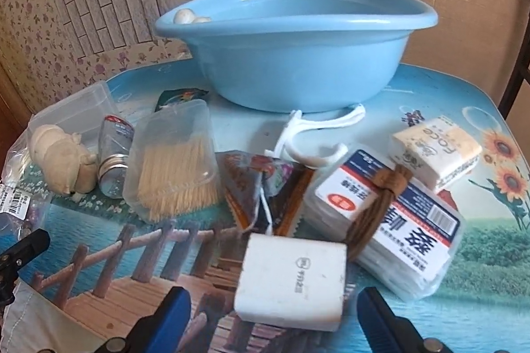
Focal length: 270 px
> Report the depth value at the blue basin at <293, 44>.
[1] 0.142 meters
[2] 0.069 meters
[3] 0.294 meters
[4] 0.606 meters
[1] 0.142 meters
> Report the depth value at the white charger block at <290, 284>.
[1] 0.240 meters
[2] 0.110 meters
[2] 0.110 meters
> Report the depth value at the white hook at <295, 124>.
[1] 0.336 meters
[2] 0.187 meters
[2] 0.187 meters
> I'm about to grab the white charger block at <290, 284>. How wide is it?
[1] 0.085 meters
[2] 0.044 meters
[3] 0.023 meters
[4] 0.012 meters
[2] 0.044 meters
